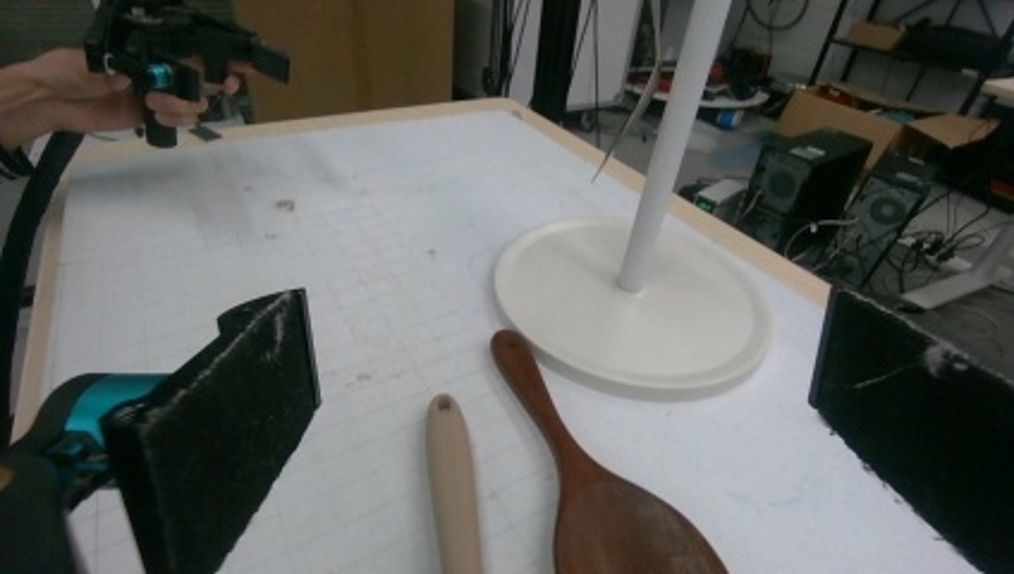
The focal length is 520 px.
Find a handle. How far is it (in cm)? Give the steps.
Position in the image: (448, 448)
Opposite edges: (432, 487), (475, 482)
Size in pixels = √((475 − 432)² + (487 − 482)²) = 43 px
Physical size ≈ 2.1 cm
Distance from the camera = focal length × physical size / size in pixels = 520 × 2.1 / 43 = 25.4 cm
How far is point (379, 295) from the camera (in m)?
0.38
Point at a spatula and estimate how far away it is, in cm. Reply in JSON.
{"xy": [625, 532], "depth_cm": 23.5}
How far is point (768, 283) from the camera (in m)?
0.43
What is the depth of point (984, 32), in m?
2.23
